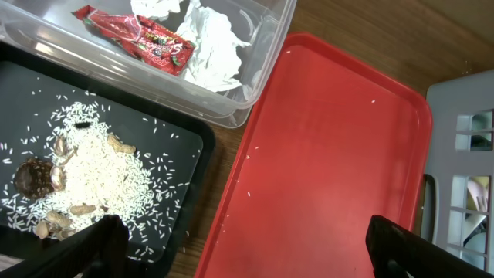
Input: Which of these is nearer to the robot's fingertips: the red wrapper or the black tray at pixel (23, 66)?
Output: red wrapper
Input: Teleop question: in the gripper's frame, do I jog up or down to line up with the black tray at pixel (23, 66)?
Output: up
